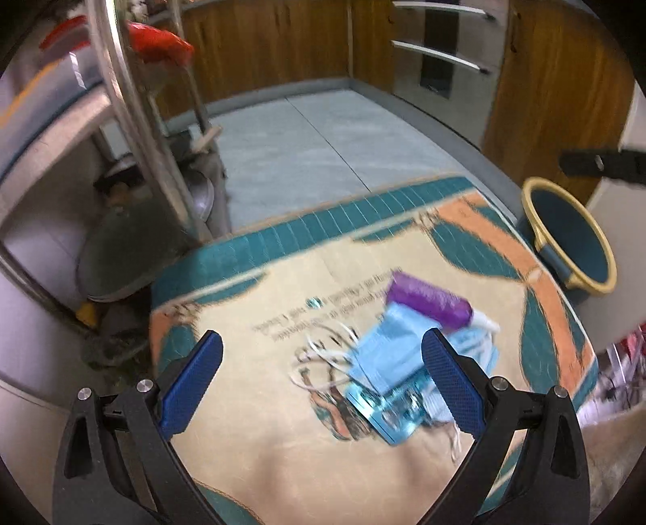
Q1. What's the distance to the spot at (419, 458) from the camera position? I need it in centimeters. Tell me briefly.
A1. Estimated at 15.3cm.

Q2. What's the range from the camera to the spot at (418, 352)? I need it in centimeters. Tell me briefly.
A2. 18.0cm or so.

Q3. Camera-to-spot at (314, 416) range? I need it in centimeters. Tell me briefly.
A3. The depth is 18.4cm.

